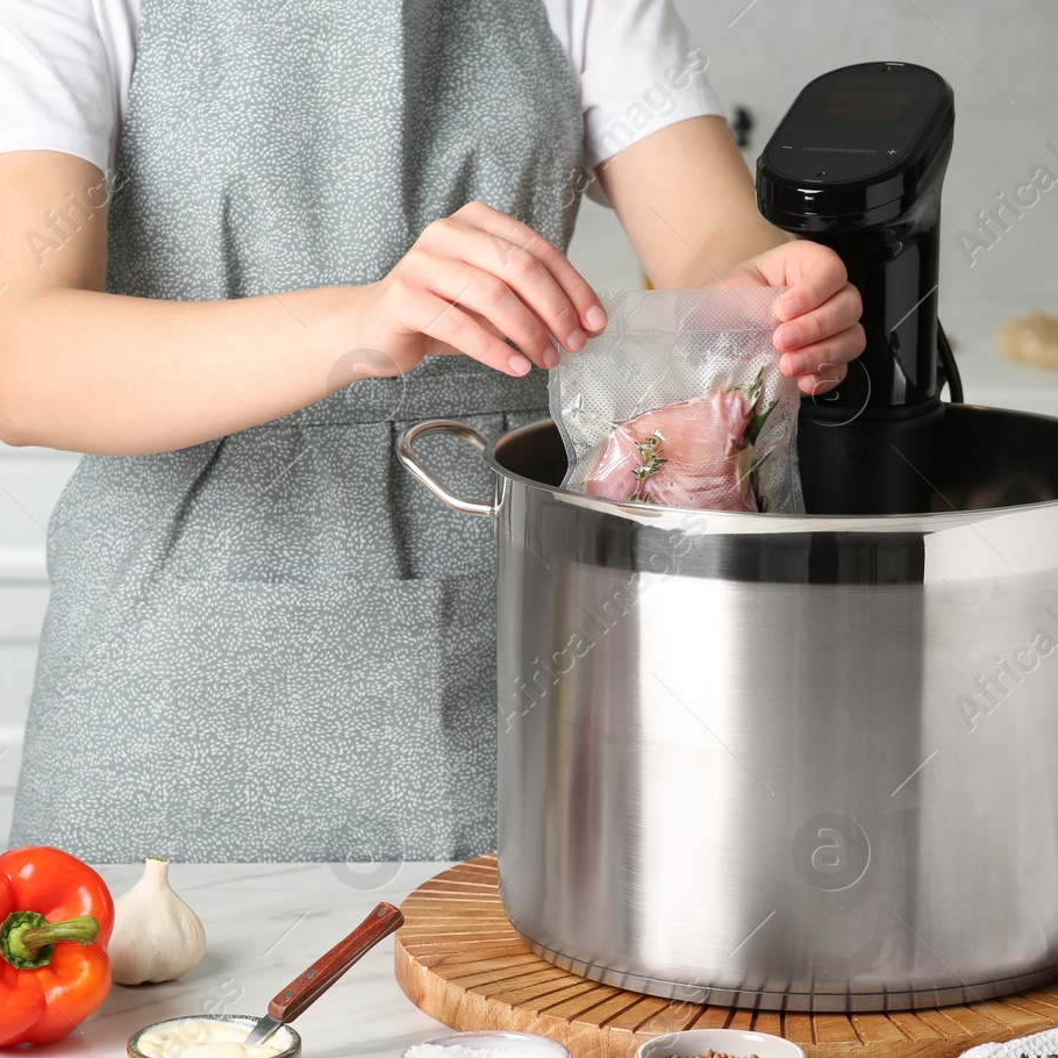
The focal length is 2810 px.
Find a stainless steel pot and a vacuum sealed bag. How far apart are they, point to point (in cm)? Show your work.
Stainless steel pot: pixel (822, 726), depth ≈ 132.4 cm
Vacuum sealed bag: pixel (681, 404), depth ≈ 143.7 cm
Offset in the image plane ≈ 17.2 cm
Depth offset = 143.7 - 132.4 = 11.3 cm
Total distance = √(offset in the image plane² + depth offset²) = √(17.2² + 11.3²) = 20.6 cm
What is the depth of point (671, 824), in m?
1.351
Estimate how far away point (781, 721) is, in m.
1.326
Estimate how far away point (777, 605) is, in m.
1.320
